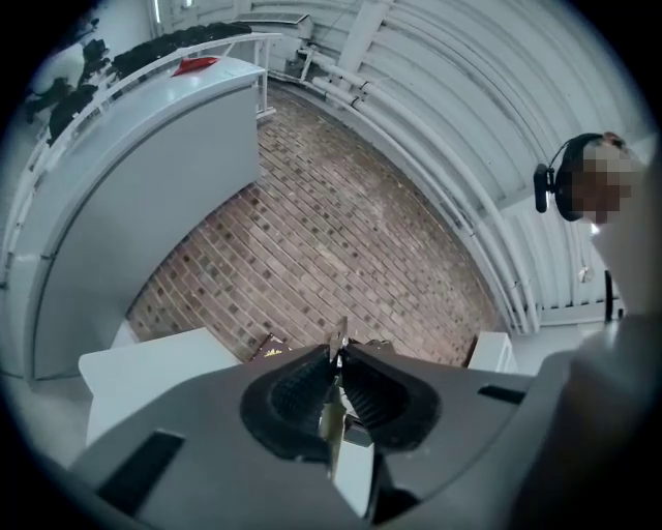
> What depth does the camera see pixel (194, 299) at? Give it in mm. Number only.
606
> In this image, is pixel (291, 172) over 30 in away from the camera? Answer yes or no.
yes
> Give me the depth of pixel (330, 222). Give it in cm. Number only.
90.4
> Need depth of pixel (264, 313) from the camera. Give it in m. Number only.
0.699
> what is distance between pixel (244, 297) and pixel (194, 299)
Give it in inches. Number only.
10.3
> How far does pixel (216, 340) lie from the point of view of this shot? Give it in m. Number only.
0.593
